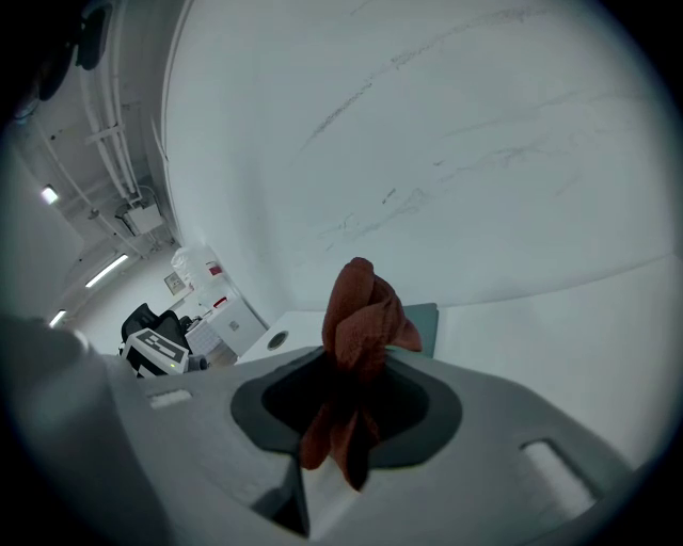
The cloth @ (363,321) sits 0.093 m from the camera.
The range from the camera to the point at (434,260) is 0.204 m.
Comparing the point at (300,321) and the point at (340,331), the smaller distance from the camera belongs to the point at (340,331).
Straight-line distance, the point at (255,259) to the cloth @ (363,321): 0.563 m.
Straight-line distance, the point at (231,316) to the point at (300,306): 0.798 m.
